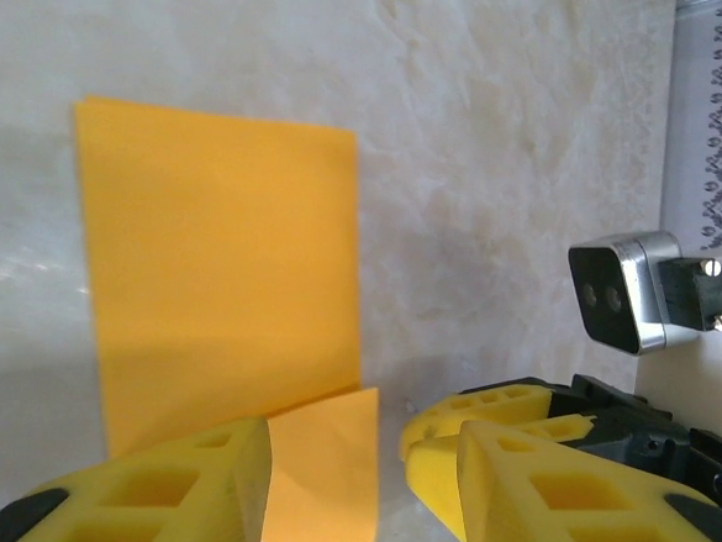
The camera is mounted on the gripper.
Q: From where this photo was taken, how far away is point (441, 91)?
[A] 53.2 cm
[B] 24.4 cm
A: B
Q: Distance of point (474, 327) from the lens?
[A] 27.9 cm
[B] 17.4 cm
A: A
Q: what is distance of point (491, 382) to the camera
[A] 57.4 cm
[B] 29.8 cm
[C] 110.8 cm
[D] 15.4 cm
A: B
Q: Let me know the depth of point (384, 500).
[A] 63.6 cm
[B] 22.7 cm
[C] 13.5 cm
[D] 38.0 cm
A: B
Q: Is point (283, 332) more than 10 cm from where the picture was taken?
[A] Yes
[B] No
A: A
